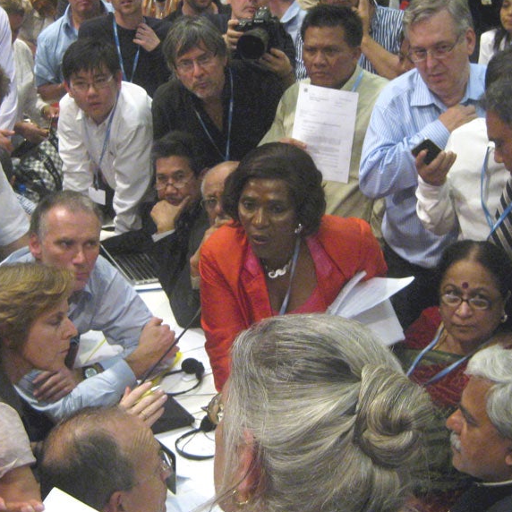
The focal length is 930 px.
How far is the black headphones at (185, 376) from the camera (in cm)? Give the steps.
Edge pixels: (166, 394), (203, 364)
True size ≈ 14.0 cm
Size in pixels = √((203 - 166)² + (394 - 364)²) = 48 px
Depth = focal length × true size / size in pixels = 930 × 14.0 / 48 = 271.2 cm
